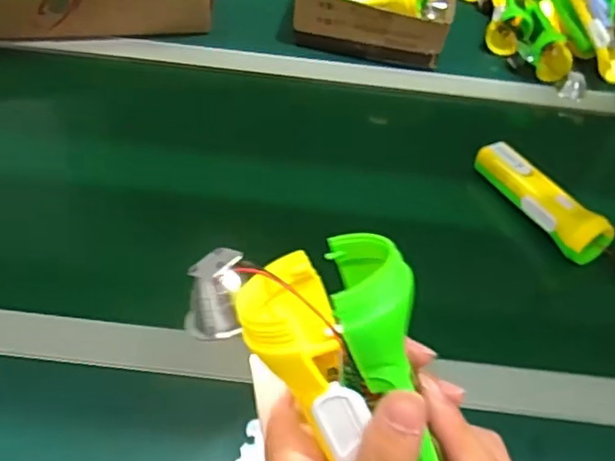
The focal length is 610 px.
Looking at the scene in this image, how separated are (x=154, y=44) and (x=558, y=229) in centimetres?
58.6

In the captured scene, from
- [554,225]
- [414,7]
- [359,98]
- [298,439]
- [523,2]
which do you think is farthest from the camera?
[359,98]

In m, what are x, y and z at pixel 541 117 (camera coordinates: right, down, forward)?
(0.349, -0.170, 0.918)

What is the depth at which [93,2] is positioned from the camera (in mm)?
781

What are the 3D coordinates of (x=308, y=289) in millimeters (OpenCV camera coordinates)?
(0, 24, 255)

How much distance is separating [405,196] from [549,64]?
35.2cm

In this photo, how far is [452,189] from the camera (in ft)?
3.535

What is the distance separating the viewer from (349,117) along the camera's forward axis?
1.062 m

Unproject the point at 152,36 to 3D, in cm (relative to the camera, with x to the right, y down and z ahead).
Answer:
(-21.6, -27.1, 83.5)

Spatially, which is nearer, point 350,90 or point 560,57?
point 560,57

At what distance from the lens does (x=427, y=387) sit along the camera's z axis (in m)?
0.254

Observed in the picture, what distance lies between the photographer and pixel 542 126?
36.74 inches

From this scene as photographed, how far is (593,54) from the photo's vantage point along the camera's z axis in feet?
2.839

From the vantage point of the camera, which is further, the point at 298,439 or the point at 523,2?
the point at 523,2

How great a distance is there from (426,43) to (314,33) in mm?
152

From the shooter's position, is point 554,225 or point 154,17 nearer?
point 554,225

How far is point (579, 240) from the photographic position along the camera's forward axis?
62.4cm

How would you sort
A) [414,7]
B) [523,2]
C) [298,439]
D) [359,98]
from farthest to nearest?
[359,98] > [523,2] > [414,7] > [298,439]

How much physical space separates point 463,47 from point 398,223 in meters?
0.357

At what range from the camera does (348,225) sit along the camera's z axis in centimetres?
117.1

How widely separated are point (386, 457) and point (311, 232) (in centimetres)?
102.7

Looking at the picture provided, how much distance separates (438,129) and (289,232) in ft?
1.329

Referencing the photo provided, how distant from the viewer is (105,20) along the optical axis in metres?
0.797
